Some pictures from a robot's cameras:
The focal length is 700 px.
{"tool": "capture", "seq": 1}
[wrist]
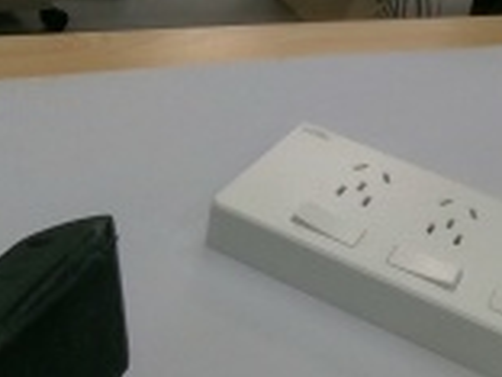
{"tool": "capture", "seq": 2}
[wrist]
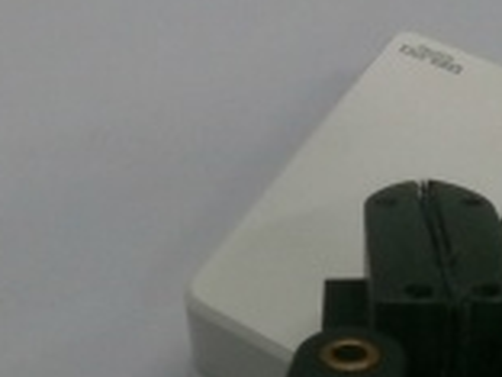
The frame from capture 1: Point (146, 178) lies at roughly 34.9 centimetres from the camera.
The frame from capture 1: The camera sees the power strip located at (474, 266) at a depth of 28.1 centimetres.
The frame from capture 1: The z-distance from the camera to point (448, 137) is 41.5 centimetres.
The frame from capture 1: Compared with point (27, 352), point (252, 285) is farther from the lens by 22.2 centimetres.
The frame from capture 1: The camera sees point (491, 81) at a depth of 48.5 centimetres.
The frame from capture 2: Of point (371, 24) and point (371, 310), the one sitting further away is point (371, 24).
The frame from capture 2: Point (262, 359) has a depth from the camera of 11.6 centimetres.
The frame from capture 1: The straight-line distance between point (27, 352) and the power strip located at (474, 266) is 23.8 centimetres.
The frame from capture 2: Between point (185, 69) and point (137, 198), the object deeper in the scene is point (185, 69).
